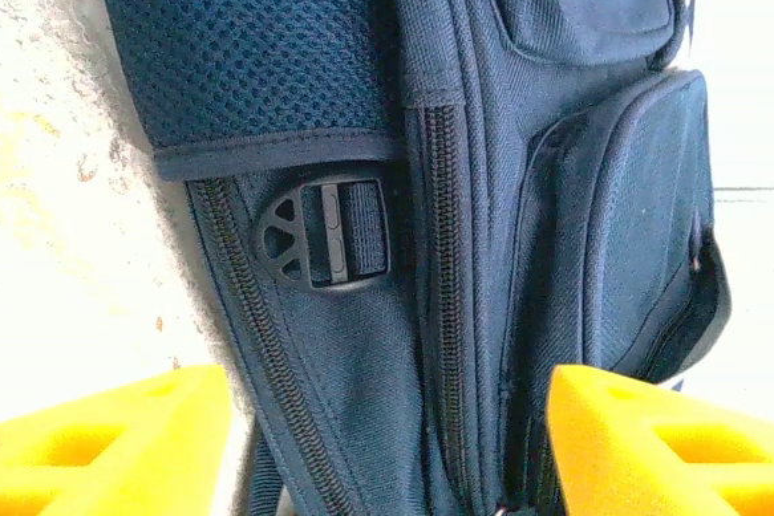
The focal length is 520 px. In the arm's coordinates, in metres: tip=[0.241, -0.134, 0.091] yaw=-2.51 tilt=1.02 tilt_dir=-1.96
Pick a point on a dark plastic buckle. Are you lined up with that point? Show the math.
Dark plastic buckle: pixel (284, 218)
Where the gripper would land if lowered vertically: (142, 330)
Gap right in the picture ≈ 0.017 m
Gap up in the picture ≈ 0.031 m
Picture right, in the arm's axes = (cos(yaw), sin(yaw)) = (cos(-2.51), sin(-2.51)) = (-0.807, -0.590)
Picture up, in the arm's axes = (-sin(yaw), cos(yaw)) = (0.590, -0.807)
Move = gap right · picture right + gap up · picture up = 0.017 · (-0.807, -0.590) + 0.031 · (0.590, -0.807) = (0.005, -0.035) m
New position = tip + move = (0.241, -0.134) + (0.005, -0.035) = (0.246, -0.169) m
Length of the move = √(0.005² + (-0.035)²) = 0.035 m
Lined up (within 0.02 m)? 0.035 ≥ 0.02, so no
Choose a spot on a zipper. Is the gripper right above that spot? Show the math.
Zipper: pixel (210, 191)
Where the gripper would land if lowered vertically: (142, 330)
Gap right in the picture ≈ 0.003 m
Gap up in the picture ≈ 0.038 m
Picture right, in the arm's axes = (cos(yaw), sin(yaw)) = (cos(-2.51), sin(-2.51)) = (-0.807, -0.590)
Picture up, in the arm's axes = (-sin(yaw), cos(yaw)) = (0.590, -0.807)
Move = gap right · picture right + gap up · picture up = 0.003 · (-0.807, -0.590) + 0.038 · (0.590, -0.807) = (0.020, -0.032) m
New position = tip + move = (0.241, -0.134) + (0.020, -0.032) = (0.261, -0.166) m
Length of the move = √(0.020² + (-0.032)²) = 0.038 m
Lined up (within 0.02 m)? 0.038 ≥ 0.02, so no
